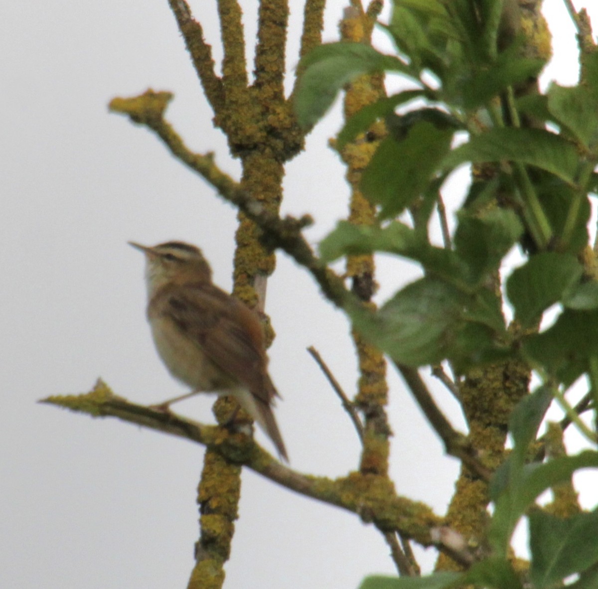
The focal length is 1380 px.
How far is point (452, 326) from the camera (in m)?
0.541
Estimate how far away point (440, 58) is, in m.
0.562
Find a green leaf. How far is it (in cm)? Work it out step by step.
Location: (515, 466)
Edge pixels: (494, 547), (538, 388)
Apparent size = √((538 - 494)² + (547 - 388)²) = 165 px
True size ≈ 6.5 cm
Distance = focal length × true size / apparent size = 1380 × 6.5 / 165 = 54.4 cm
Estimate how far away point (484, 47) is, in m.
0.548
